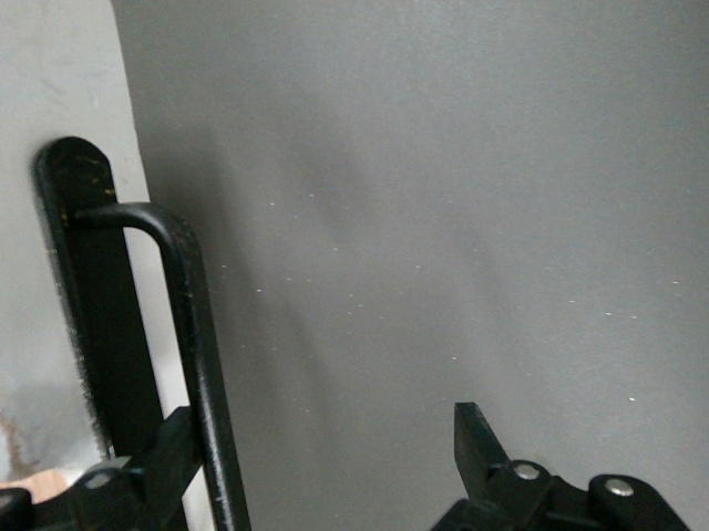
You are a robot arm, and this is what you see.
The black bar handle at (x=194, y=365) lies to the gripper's left.
